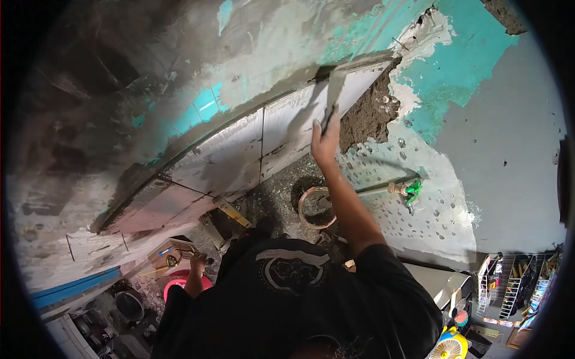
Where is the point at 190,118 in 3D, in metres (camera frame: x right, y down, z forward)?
(-0.154, -0.099, 0.248)

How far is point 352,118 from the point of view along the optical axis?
872 millimetres

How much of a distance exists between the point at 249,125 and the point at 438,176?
0.720 m

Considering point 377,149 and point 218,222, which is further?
point 218,222

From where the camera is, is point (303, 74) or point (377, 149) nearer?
point (303, 74)

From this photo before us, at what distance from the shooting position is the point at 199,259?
56.0cm

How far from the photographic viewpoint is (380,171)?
913 millimetres

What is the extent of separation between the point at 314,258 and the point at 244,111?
0.313 meters

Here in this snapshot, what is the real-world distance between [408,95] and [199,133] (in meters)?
0.656

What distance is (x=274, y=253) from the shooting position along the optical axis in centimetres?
32.5

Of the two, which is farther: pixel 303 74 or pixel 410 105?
pixel 410 105

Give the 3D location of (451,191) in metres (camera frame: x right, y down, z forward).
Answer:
(0.652, 0.041, 0.525)

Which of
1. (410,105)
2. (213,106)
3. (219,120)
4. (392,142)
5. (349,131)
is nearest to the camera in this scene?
(213,106)

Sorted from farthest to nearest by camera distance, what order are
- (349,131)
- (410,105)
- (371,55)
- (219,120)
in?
(349,131), (410,105), (371,55), (219,120)

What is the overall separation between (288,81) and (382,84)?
468mm

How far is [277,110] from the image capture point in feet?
1.310

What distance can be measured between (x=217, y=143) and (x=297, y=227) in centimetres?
112.0

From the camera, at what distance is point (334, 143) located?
0.431 meters

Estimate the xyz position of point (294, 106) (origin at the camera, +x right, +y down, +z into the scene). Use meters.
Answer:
(0.015, -0.189, 0.434)

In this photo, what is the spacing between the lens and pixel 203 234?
1.302 meters

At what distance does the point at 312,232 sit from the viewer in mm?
1375

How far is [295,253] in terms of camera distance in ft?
1.077

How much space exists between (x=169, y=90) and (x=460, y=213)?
0.961m
